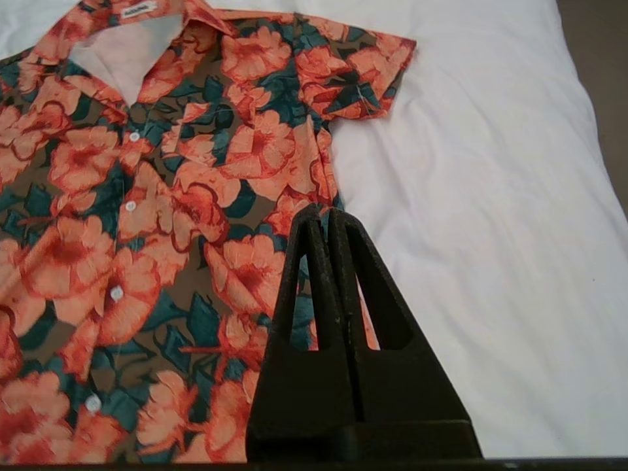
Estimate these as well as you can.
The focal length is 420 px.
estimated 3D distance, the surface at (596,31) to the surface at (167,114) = 59 in
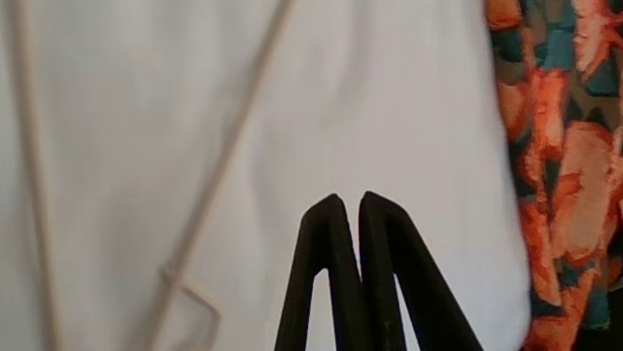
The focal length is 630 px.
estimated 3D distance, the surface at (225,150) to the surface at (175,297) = 2 in
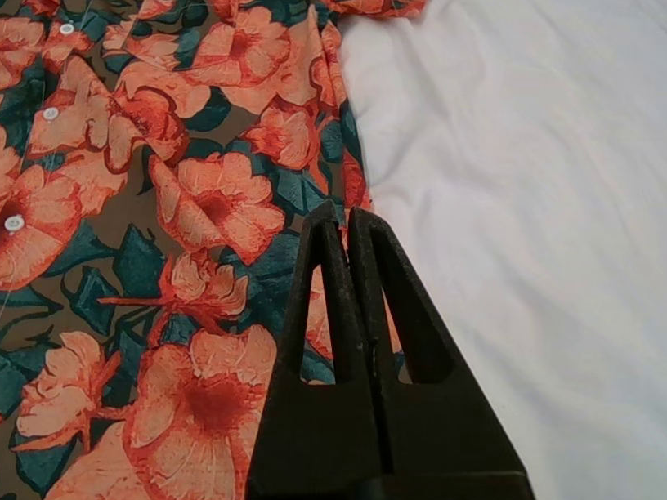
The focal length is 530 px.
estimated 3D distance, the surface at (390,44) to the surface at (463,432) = 16 in
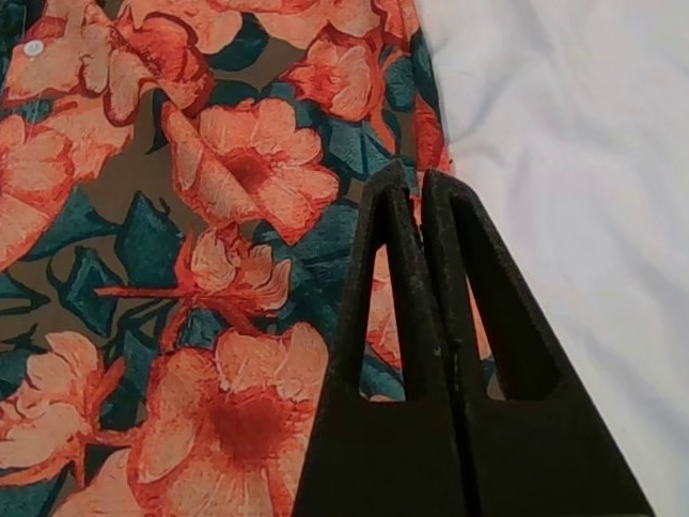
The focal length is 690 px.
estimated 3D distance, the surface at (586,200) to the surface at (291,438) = 7 in
